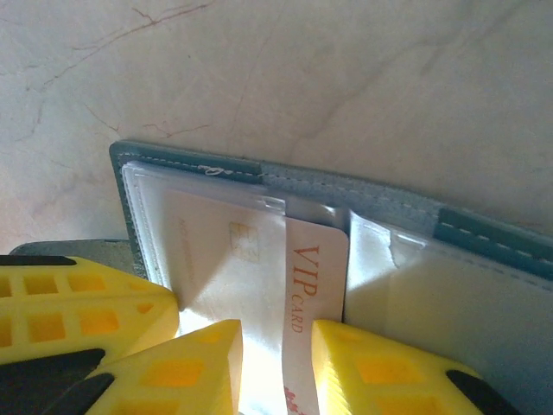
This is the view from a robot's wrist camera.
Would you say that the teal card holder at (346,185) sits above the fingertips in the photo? yes
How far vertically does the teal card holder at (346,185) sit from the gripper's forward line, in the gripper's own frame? up: 4.4 centimetres
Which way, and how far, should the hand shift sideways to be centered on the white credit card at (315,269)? right: 0.9 centimetres
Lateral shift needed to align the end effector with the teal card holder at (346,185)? right: 1.5 centimetres
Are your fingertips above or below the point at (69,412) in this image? above
